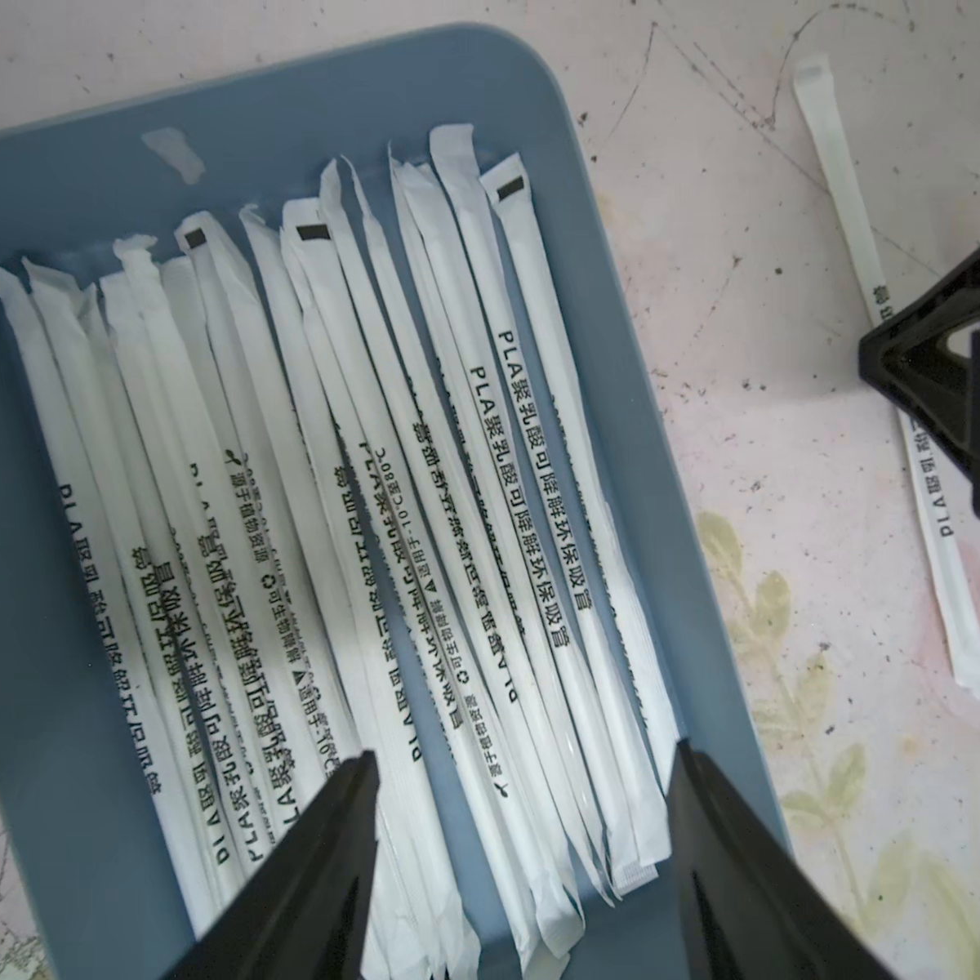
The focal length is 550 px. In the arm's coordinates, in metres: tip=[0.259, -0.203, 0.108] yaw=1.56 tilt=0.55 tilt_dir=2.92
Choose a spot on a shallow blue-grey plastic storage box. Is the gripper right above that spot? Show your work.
Shallow blue-grey plastic storage box: at (38, 192)
Going straight down, the gripper lands at: (495, 666)
Offset right in the image ≈ -0.126 m
Offset up in the image ≈ 0.129 m
Image right, in the arm's axes = (cos(yaw), sin(yaw)) = (cos(1.56), sin(1.56)) = (0.011, 1.000)
Image up, in the arm's axes = (-sin(yaw), cos(yaw)) = (-1.000, 0.011)
Move = offset right × image right + offset up × image up = -0.126 × (0.011, 1.000) + 0.129 × (-1.000, 0.011) = (-0.130, -0.125) m
New position = tip + move = (0.259, -0.203) + (-0.130, -0.125) = (0.129, -0.328) m
Length of the move = √((-0.130)² + (-0.125)²) = 0.180 m
Lined up (within 0.02 m)? 0.180 ≥ 0.02, so no
